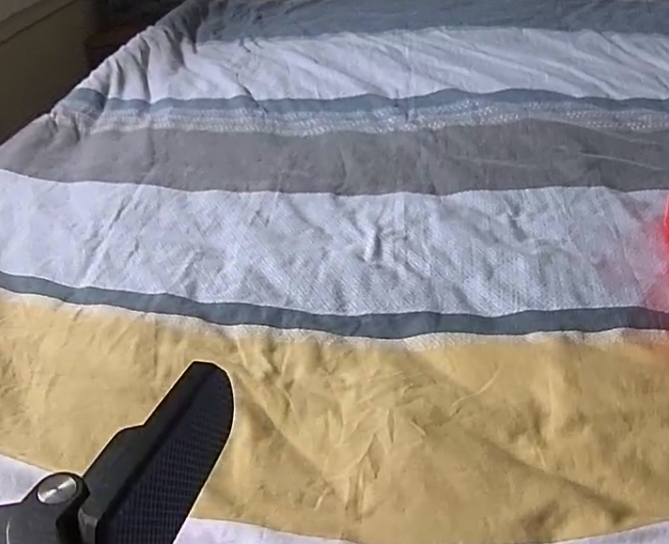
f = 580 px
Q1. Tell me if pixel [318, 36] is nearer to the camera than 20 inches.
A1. nope

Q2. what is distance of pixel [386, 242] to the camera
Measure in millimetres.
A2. 543 millimetres

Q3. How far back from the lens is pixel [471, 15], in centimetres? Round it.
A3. 111 centimetres

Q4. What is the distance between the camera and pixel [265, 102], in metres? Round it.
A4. 0.85 metres

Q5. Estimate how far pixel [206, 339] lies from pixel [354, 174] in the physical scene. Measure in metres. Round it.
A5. 0.28 metres

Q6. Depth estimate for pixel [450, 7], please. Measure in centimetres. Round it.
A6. 117 centimetres

